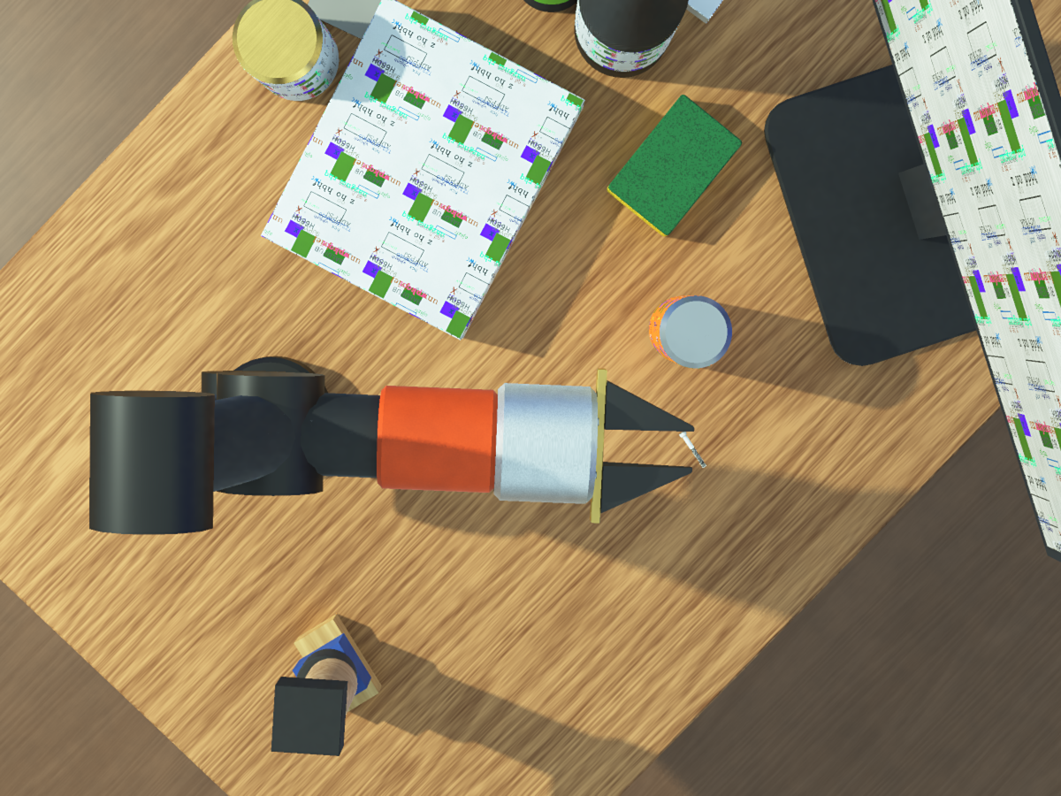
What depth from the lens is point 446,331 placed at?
1.43m

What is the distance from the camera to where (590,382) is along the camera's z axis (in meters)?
1.49

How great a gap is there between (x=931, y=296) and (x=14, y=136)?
116.3 cm

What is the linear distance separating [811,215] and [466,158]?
10.95 inches

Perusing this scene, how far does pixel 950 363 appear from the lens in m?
1.49

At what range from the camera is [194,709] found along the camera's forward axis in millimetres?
1508

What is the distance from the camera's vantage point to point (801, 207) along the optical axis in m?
1.48

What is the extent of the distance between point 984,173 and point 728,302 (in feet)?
1.13

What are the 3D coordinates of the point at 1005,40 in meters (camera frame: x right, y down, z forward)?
(0.264, -0.199, 1.040)

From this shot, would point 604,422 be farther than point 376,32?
No

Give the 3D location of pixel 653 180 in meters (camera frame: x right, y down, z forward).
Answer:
(0.096, -0.168, 1.451)

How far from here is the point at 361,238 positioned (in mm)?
1427

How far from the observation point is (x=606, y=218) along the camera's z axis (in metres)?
1.49

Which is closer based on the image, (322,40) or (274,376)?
(274,376)

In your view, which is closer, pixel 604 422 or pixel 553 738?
pixel 604 422

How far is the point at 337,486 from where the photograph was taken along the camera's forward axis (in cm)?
149.9

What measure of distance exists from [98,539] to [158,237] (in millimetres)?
246
